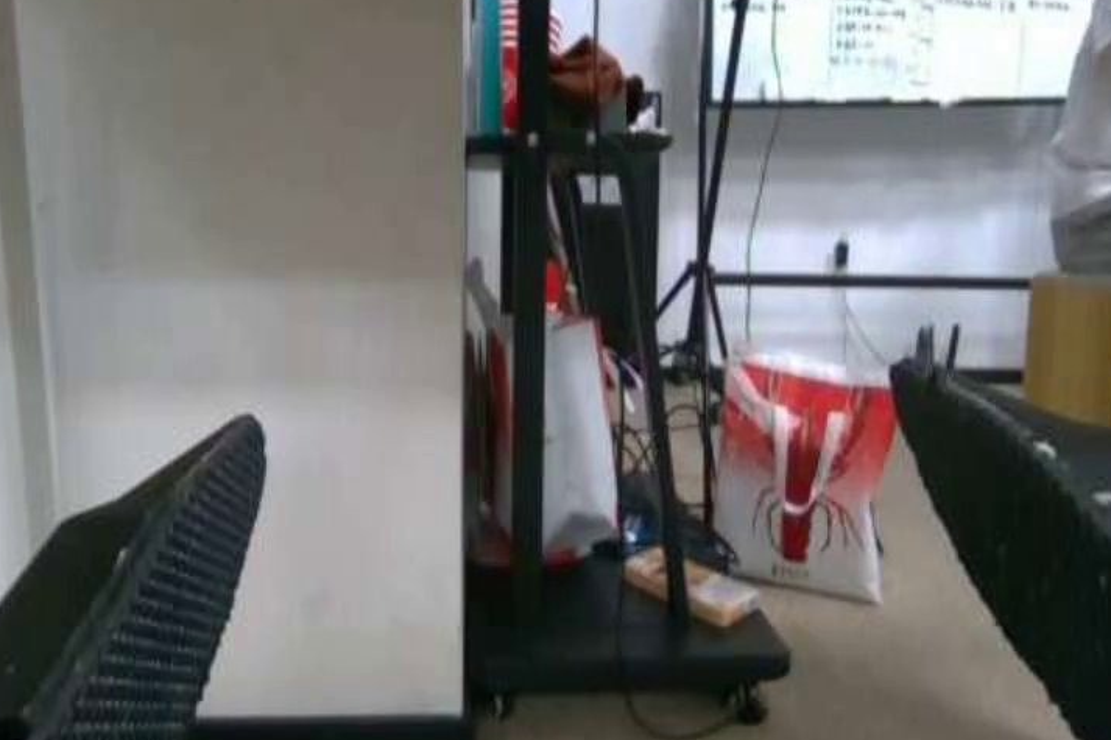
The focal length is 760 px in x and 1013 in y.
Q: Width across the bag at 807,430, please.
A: 0.26 metres
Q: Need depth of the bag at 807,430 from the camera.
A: 1.28 metres
